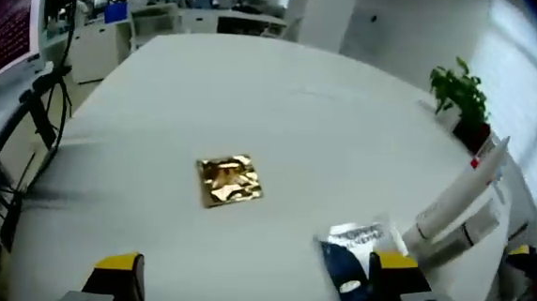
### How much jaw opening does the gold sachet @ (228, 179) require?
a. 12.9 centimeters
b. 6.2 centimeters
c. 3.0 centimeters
b.

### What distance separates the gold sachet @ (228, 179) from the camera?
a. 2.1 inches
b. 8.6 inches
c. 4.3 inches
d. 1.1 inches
b.

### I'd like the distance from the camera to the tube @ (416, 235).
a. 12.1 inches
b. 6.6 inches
b.

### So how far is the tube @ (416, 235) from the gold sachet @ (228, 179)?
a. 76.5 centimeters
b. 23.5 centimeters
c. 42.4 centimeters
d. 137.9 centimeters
b.

